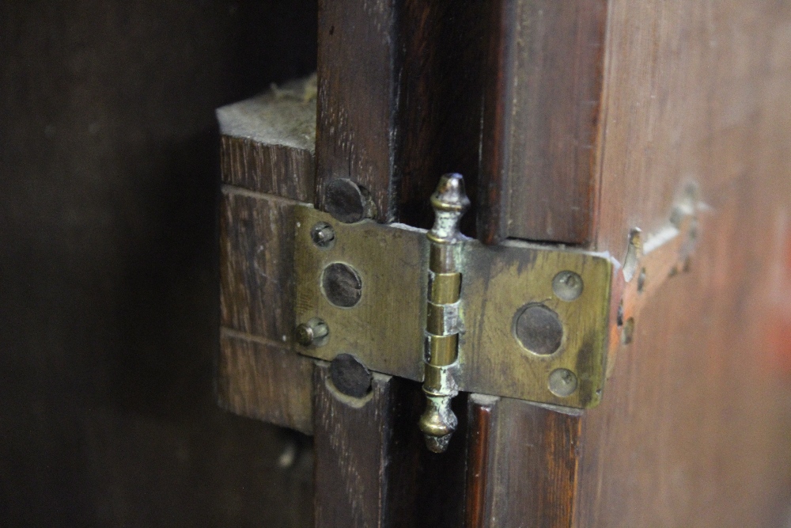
Measured from the camera, the surface at (47,184) sits behind the hinge pin at pixel (444,312) by 2.4 inches.
The surface at (582,363) is at a depth of 12.4 inches.
In camera coordinates, the surface at (515,169) has a depth of 12.3 inches.
